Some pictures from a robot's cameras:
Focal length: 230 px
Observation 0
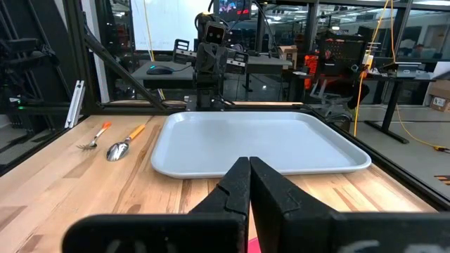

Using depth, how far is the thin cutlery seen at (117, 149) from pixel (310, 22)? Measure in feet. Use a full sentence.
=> The thin cutlery seen at (117, 149) and pixel (310, 22) are 11.9 feet apart.
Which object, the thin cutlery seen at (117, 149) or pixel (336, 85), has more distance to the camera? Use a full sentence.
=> Of the thin cutlery seen at (117, 149) and pixel (336, 85), the one sitting further away is pixel (336, 85).
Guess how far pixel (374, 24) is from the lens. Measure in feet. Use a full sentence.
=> Seen from the camera, pixel (374, 24) lies at a depth of 10.8 feet.
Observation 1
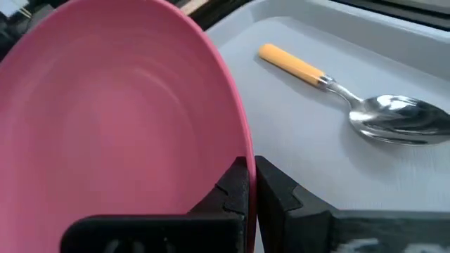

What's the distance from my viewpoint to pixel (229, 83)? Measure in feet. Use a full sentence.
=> The z-distance from the camera to pixel (229, 83) is 0.4 feet.
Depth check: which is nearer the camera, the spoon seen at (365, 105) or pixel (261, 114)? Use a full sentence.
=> In the depth comparison of the spoon seen at (365, 105) and pixel (261, 114), the closer one is the spoon seen at (365, 105).
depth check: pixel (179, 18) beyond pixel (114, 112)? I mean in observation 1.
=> nope
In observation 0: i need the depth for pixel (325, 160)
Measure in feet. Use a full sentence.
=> Along the camera's viewing axis, pixel (325, 160) is 1.6 feet out.
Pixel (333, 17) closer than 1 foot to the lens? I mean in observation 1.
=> yep
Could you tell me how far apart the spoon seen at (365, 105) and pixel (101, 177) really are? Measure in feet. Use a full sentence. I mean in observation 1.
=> The distance separating the spoon seen at (365, 105) and pixel (101, 177) is roughly 0.6 feet.
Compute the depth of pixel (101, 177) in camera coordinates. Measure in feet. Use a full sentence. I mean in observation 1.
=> From where the picture was taken, pixel (101, 177) is about 0.5 feet away.
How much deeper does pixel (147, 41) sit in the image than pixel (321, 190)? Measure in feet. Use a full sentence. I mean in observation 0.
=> The depth offset of pixel (147, 41) relative to pixel (321, 190) is 8.4 feet.
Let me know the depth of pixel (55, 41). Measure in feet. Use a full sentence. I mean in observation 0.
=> Relative to the camera, pixel (55, 41) sits at a depth of 8.6 feet.
